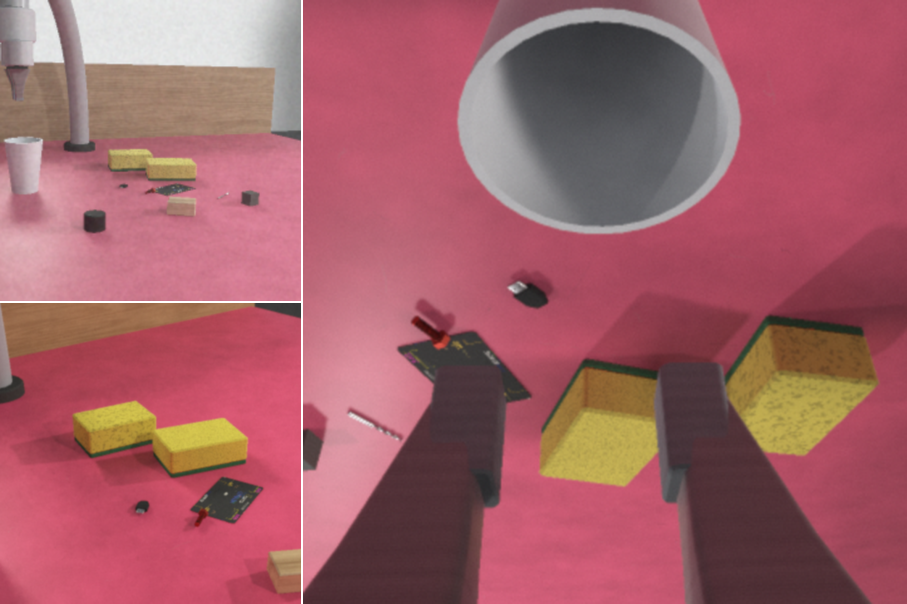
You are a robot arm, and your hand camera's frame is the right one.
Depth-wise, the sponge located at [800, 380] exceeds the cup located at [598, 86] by 0.15 m.
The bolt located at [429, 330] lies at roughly 0.40 m from the camera.
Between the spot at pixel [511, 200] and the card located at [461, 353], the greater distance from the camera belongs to the card located at [461, 353].
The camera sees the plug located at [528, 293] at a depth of 0.37 m.
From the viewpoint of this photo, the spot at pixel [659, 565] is 0.78 m away.
